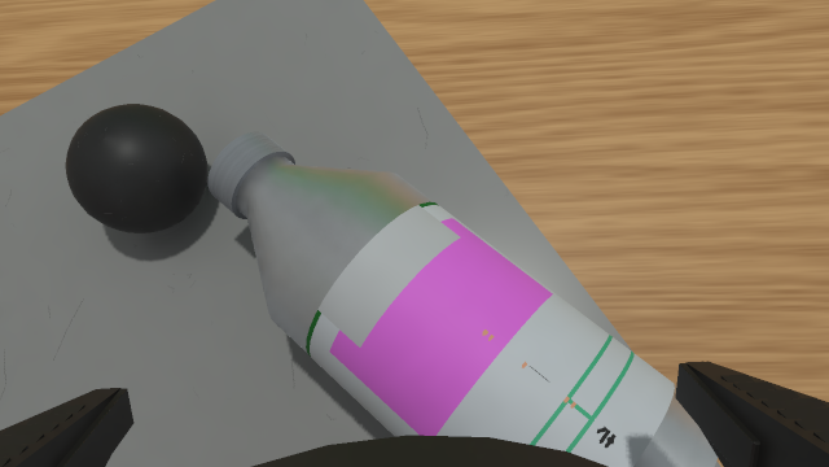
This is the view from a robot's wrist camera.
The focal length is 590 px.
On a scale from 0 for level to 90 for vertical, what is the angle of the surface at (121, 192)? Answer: 50 degrees
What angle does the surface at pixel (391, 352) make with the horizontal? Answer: 27 degrees
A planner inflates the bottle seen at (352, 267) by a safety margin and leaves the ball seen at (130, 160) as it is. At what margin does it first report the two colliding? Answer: 0.013 m
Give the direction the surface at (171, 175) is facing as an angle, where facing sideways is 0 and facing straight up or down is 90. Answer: 27 degrees
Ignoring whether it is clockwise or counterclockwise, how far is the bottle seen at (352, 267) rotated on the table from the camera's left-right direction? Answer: 41 degrees
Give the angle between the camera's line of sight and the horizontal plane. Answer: 68 degrees
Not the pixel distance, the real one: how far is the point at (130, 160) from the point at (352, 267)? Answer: 0.100 m
